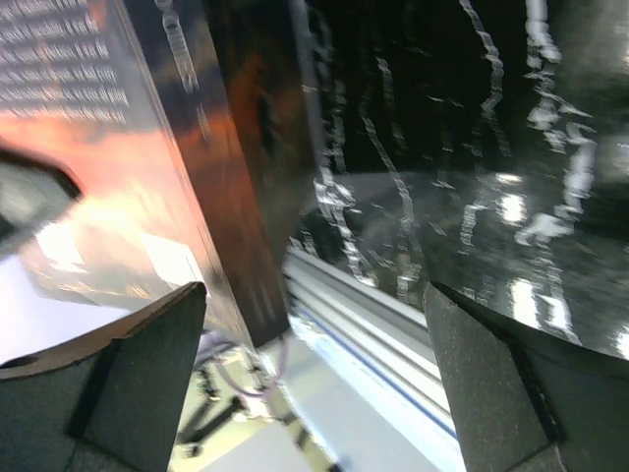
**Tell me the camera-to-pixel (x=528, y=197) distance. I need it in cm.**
14.6 cm

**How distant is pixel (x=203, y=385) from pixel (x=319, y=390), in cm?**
92.9 cm

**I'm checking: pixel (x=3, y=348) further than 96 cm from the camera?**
no

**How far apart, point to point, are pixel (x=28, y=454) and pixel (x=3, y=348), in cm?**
85.3 cm

